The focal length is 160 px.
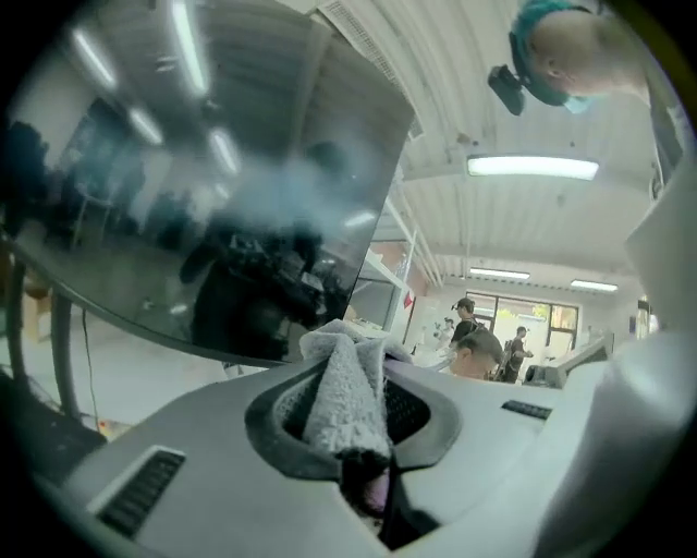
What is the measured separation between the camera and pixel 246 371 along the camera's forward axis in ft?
2.622

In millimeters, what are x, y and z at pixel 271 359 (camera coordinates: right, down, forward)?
(-118, 127, 229)

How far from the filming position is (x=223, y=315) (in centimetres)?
18.1

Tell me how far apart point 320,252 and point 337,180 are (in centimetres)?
12.4

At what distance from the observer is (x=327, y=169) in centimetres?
23.5

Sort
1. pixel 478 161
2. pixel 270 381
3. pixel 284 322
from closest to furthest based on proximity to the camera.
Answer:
pixel 270 381 → pixel 284 322 → pixel 478 161

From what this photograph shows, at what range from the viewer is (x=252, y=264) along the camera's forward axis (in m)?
0.195

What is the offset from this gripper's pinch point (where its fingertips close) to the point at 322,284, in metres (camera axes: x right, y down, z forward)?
(-0.048, -0.042, 0.160)

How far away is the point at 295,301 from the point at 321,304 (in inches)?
1.89

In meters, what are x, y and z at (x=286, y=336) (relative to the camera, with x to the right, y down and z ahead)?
(-0.095, 0.092, 0.242)

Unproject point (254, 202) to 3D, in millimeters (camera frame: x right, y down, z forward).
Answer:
(-118, -96, 182)

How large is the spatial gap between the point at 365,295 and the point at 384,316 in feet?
1.004

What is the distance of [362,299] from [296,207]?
1.537 m

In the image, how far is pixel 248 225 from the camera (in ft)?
0.604

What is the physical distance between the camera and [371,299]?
5.394ft

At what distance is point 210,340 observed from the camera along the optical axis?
0.172 meters

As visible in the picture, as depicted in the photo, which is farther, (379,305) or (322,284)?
(379,305)

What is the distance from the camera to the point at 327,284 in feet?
0.905

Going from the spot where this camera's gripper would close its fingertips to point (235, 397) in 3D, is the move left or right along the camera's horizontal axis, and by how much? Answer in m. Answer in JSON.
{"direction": "left", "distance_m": 0.054}

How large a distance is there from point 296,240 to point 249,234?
0.065 meters

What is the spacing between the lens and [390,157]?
318 millimetres

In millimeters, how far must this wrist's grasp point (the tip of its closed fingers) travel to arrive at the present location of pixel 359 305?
1606

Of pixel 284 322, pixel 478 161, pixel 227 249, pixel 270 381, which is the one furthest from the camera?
pixel 478 161

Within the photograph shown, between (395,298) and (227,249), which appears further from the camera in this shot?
(395,298)

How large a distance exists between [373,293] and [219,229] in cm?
156.7

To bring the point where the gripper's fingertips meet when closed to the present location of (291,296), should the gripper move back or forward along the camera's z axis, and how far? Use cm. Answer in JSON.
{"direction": "forward", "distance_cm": 12.8}

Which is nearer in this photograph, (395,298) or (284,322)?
(284,322)
